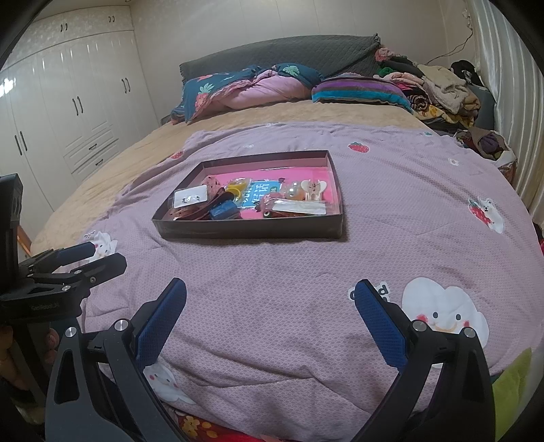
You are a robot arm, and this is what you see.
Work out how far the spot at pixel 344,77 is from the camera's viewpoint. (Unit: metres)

1.007 m

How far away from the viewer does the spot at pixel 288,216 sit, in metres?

0.276 m

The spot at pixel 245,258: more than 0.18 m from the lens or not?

yes

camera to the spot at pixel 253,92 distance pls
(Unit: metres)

1.180 m

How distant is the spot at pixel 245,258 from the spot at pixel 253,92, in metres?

1.286 m

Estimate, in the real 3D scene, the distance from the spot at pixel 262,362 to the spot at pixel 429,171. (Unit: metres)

0.474 m

